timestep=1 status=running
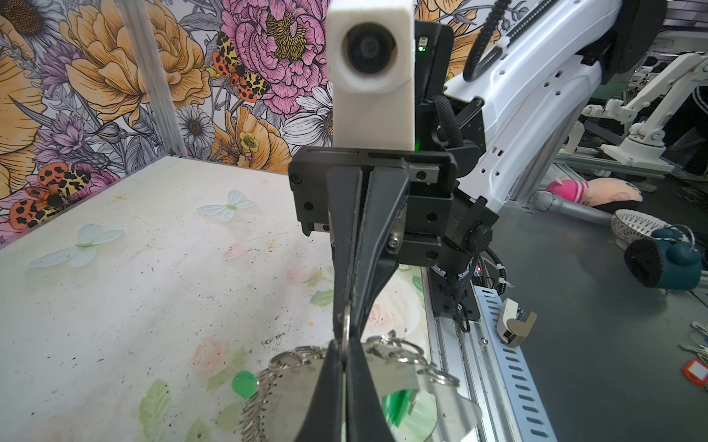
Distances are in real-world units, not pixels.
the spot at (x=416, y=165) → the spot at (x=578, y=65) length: 29.1 cm
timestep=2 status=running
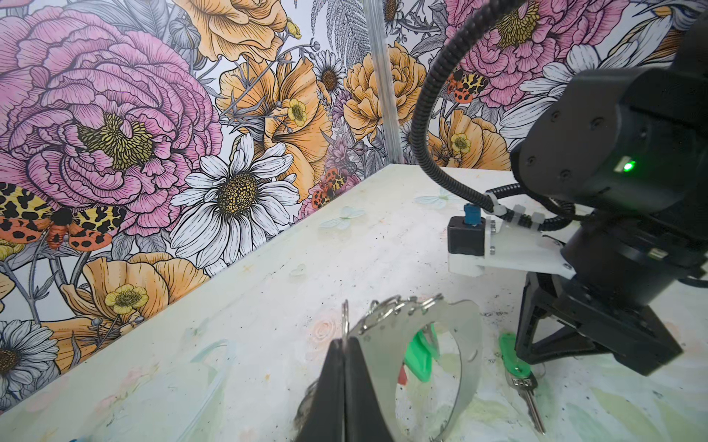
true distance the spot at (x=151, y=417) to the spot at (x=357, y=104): 80.4 cm
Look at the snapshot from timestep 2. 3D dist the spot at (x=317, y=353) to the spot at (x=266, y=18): 66.8 cm
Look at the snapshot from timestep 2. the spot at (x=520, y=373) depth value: 24.9 cm
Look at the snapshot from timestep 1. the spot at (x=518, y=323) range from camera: 35.2 cm
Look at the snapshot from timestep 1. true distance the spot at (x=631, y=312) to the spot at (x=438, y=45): 55.0 cm
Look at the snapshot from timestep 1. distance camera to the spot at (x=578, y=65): 28.2 cm
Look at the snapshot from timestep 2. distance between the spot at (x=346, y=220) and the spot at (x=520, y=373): 43.3 cm
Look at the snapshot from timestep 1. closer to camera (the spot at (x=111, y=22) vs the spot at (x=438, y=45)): The spot at (x=438, y=45)
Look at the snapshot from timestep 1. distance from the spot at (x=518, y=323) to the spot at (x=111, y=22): 97.7 cm
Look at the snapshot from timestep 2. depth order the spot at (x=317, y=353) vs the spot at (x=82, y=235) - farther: The spot at (x=82, y=235)
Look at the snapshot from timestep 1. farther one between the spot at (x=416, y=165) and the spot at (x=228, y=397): The spot at (x=228, y=397)
